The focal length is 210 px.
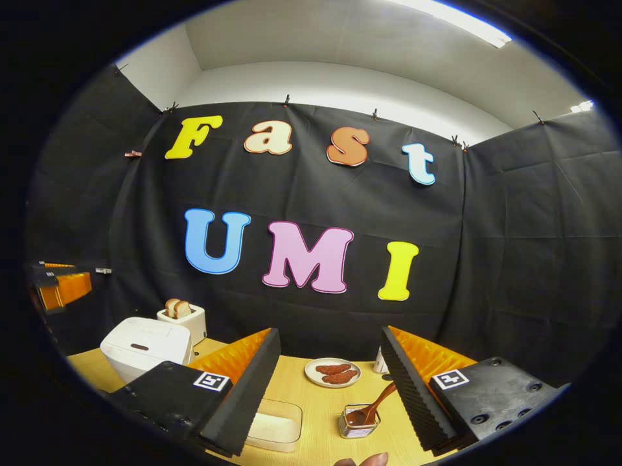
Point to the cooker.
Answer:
(146, 349)

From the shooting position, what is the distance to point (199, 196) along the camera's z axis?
0.861 meters

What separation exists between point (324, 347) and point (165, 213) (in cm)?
101.8

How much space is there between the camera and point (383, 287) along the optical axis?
857mm

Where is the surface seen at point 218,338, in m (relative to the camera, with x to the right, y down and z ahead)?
(-0.467, 0.577, 0.830)

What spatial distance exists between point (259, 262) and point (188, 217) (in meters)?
0.415

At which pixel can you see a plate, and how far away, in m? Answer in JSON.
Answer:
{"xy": [313, 373], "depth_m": 0.584}

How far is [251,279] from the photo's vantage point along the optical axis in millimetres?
867

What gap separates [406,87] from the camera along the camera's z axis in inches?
44.93

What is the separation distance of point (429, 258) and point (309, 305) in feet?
2.004

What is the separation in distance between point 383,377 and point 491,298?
1.955 ft

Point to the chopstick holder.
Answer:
[357, 422]

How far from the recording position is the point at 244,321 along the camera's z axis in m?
0.840

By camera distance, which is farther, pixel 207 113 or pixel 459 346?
pixel 207 113

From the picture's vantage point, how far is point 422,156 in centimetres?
95.7

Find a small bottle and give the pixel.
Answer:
[380, 362]

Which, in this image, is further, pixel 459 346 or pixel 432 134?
pixel 432 134

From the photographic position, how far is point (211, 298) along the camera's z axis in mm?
848

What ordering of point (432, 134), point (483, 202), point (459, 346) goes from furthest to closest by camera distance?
point (432, 134) → point (483, 202) → point (459, 346)

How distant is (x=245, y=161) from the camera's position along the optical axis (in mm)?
917

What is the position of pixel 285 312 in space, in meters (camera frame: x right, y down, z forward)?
(-0.117, 0.390, 0.846)
